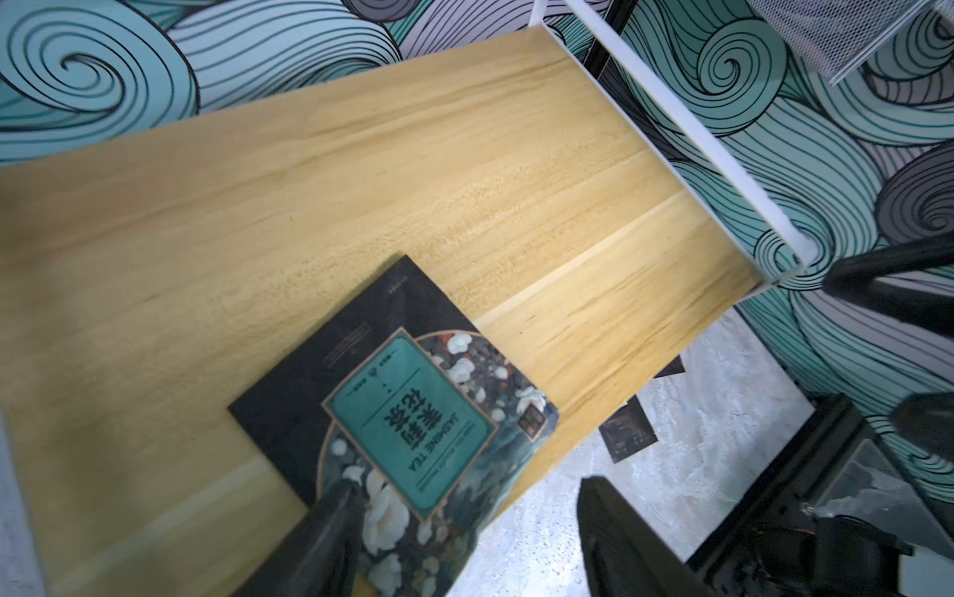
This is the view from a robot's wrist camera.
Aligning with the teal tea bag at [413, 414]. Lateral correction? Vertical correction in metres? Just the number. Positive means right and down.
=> (-0.021, -0.002)
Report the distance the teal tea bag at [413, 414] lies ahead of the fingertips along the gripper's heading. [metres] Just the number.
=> 0.027
